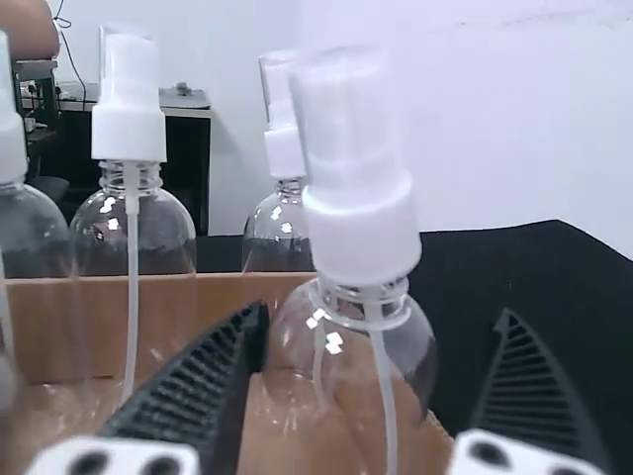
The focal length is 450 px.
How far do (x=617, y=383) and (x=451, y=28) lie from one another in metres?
0.641

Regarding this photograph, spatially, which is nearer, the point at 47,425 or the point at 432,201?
the point at 47,425

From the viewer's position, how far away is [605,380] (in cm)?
23.3

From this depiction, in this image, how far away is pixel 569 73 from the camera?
20.56 inches

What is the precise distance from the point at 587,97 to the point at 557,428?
527 millimetres

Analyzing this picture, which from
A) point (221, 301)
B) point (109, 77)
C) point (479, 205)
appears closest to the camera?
point (109, 77)

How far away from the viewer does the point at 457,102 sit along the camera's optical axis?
71.9 centimetres

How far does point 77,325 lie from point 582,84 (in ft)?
1.818

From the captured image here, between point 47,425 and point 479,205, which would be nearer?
point 47,425

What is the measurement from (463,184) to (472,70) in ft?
0.563

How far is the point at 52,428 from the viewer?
0.167 metres

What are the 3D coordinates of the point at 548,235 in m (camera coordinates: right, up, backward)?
(0.207, -0.003, -0.395)

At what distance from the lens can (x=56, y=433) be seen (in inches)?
6.54

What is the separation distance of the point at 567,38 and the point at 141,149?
1.803 ft

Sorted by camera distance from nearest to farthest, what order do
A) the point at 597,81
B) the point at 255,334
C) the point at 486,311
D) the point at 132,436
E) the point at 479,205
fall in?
the point at 132,436 → the point at 255,334 → the point at 486,311 → the point at 597,81 → the point at 479,205

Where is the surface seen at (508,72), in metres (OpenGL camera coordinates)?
(0.269, 0.216, -0.613)

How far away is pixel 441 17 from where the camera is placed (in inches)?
29.34

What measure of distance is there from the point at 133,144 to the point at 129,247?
0.121ft

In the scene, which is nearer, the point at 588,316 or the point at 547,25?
the point at 588,316

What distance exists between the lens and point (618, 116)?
0.467 metres

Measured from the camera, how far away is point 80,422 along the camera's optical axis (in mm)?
172

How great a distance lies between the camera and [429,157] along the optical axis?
0.800 metres

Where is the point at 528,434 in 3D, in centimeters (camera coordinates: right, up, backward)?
(4.0, -3.8, -8.4)
